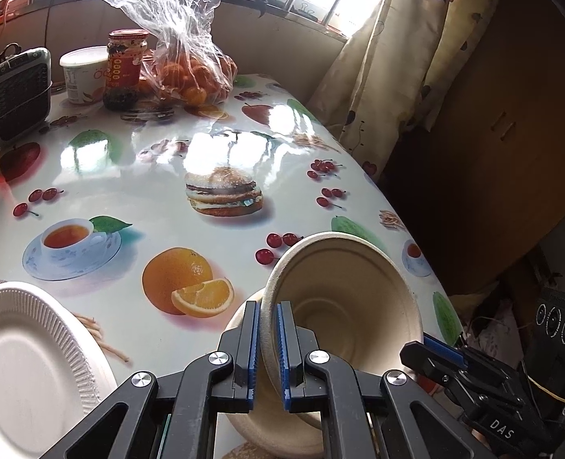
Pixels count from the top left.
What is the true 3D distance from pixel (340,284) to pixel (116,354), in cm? 18.4
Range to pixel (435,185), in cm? 87.3
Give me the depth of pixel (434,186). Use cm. 87.7
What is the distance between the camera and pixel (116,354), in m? 0.142
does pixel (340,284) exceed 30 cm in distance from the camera Nope
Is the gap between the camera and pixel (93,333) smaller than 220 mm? Yep
